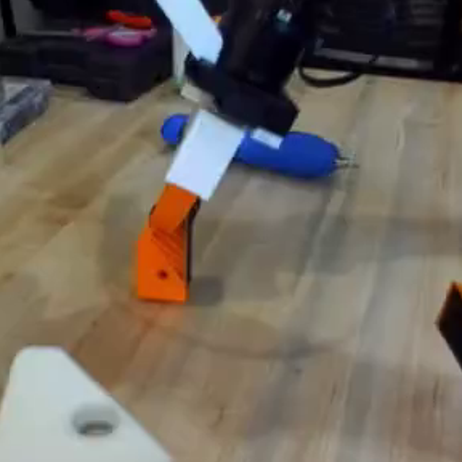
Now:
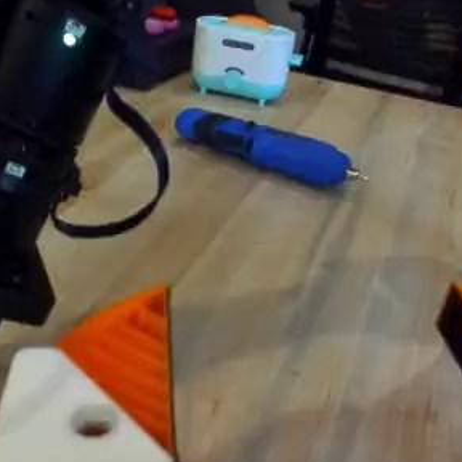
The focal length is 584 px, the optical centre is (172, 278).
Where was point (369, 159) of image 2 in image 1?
[358, 145]
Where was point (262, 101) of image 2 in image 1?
hidden
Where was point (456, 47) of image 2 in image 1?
[441, 19]
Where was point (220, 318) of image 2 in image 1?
[220, 322]
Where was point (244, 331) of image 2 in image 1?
[245, 333]
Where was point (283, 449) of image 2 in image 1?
[292, 449]
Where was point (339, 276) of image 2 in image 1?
[336, 268]
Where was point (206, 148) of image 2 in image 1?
hidden
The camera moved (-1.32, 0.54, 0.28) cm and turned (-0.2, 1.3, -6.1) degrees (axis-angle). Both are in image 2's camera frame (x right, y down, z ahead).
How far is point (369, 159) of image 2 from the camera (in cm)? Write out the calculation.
In image 1: (358, 145)
Lens distortion: small
With the camera's turn undone = (358, 145) rotated by (0.2, -1.3, 6.1) degrees = (357, 164)
Disparity in x = 357 − 369 = -12 px
Pixels from centre = 357 − 172 = 185 px
Depth = (focal length × move right − pixels from centre × move ahead) ÷ disparity = (584 × (-1.32) − 185 × 0.28) ÷ (-12) = (-770.88 − 51.8) ÷ (-12) = -822.68 ÷ (-12) = 68.6 cm
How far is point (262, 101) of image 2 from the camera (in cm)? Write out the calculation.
In image 1: hidden, so can't triangulate
Estimated depth ≈ 80.8 cm
